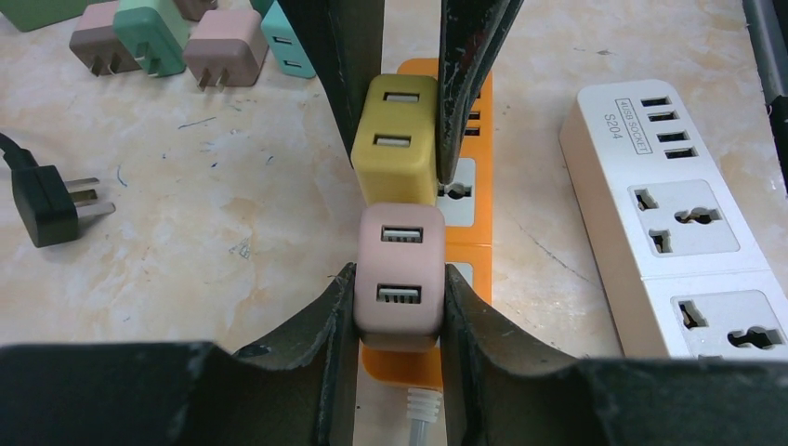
**Question:** Is the white plastic power strip at (696,297) positioned to the left or right of the gripper in this frame?
1: left 2: right
**Answer:** 2: right

**Question:** Are my fingertips within 7 centimeters of the orange plastic power strip at (398,369)?
1: No 2: Yes
**Answer:** 2: Yes

